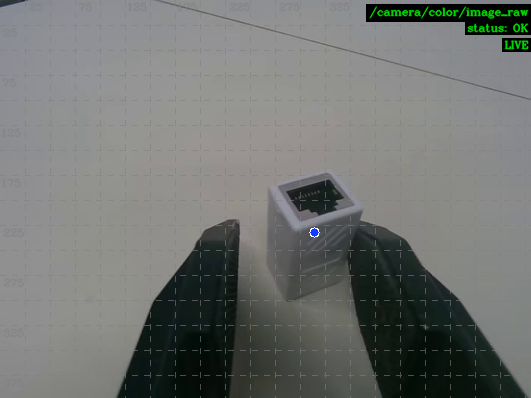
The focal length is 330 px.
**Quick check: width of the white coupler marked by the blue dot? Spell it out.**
twenty-four millimetres

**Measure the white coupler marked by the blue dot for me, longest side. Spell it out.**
thirty-four millimetres

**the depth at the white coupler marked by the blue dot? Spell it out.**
eighty-one millimetres

